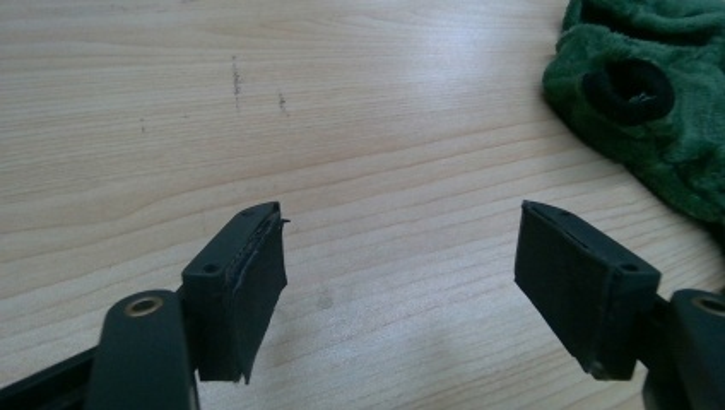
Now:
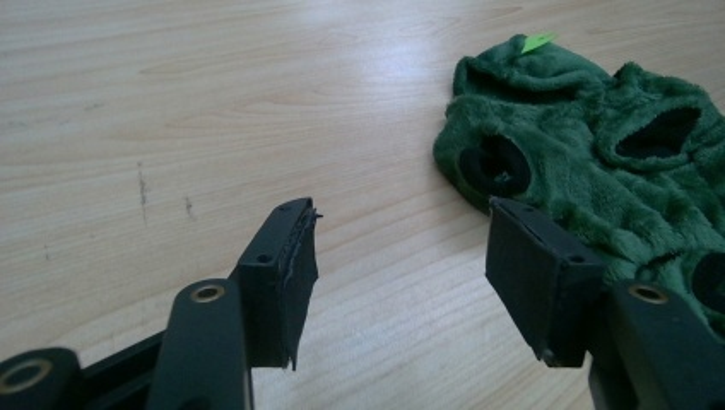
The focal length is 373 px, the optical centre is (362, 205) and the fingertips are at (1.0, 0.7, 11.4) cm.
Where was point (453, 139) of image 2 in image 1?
[569, 67]
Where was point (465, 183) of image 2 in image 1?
[587, 107]
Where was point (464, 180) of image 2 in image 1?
[586, 103]
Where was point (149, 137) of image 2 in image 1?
[244, 34]
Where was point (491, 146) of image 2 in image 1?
[620, 70]
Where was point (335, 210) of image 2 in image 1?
[434, 126]
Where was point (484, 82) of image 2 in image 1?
[600, 21]
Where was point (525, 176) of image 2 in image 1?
[669, 98]
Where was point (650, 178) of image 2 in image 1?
out of view
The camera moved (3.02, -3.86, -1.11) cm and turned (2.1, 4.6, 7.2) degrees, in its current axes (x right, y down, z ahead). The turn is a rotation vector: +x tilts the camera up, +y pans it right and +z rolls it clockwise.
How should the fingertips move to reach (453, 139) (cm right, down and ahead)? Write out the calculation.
In image 1: (569, 67)
Lens distortion: small
With the camera's turn undone = (569, 67) rotated by (-2.1, -4.6, -7.2) degrees = (512, 66)
Shift in y = 66 − 139 = -73 px
Pixels from centre = 66 − 205 = -139 px
Depth = (focal length × move down − pixels from centre × move ahead) / shift = (373 × (-3.86) − (-139) × (-1.11)) / (-73) = (-1439.78 − 154.29) / (-73) = -1594.07 / (-73) = 21.8 cm
Right of the camera = (x − centre x) × depth / focal length = (453 − 362) × 21.8 / 373 = 5.3 cm
Down from the camera = (y − centre y) × depth / focal length = (139 − 205) × 21.8 / 373 = -3.9 cm
From the fingertips = (right, down, depth) − fingertips = (5.3, -3.9, 21.8) − (1.0, 0.7, 11.4) = (4.3, -4.6, 10.4) cm
Would closing now pinch that exact spot? no
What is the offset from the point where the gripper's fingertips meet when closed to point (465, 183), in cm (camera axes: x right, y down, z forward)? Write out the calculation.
In image 1: (587, 107)
Lens distortion: small
With the camera's turn undone = (587, 107) rotated by (-2.1, -4.6, -7.2) degrees = (534, 101)
Shift in y = 101 − 183 = -82 px
Pixels from centre = 101 − 205 = -104 px
Depth = (focal length × move down − pixels from centre × move ahead) / shift = (373 × (-3.86) − (-104) × (-1.11)) / (-82) = (-1439.78 − 115.44) / (-82) = -1555.22 / (-82) = 19.0 cm
Right of the camera = (x − centre x) × depth / focal length = (465 − 362) × 19.0 / 373 = 5.2 cm
Down from the camera = (y − centre y) × depth / focal length = (183 − 205) × 19.0 / 373 = -1.1 cm
From the fingertips = (right, down, depth) − fingertips = (5.2, -1.1, 19.0) − (1.0, 0.7, 11.4) = (4.2, -1.8, 7.6) cm
Would closing now pinch that exact spot? no
